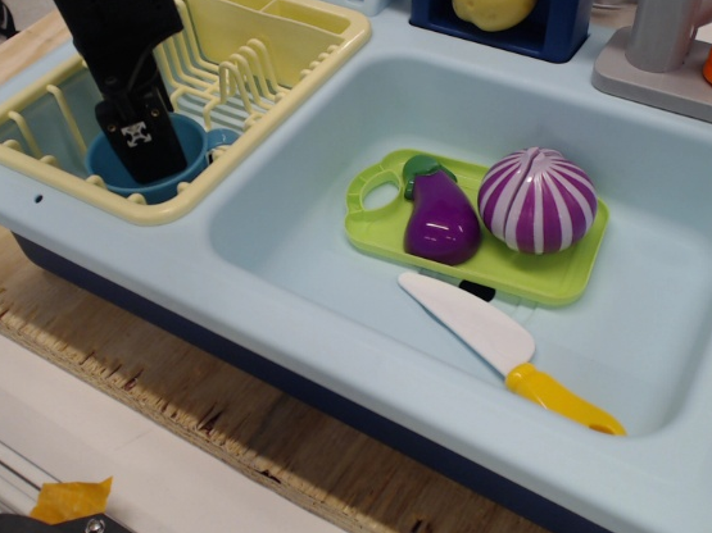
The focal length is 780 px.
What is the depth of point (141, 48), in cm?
34.5
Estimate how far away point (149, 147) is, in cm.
36.7
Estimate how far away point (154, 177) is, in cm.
37.8
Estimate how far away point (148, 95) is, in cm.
34.4
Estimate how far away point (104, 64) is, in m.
0.340
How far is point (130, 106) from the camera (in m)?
0.334
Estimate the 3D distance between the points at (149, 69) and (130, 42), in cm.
5.6
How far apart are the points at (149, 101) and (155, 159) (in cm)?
3.8
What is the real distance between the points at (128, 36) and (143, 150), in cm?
5.2
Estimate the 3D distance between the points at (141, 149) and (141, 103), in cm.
3.1
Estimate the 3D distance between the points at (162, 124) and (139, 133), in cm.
1.4
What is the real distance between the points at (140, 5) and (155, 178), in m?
0.082
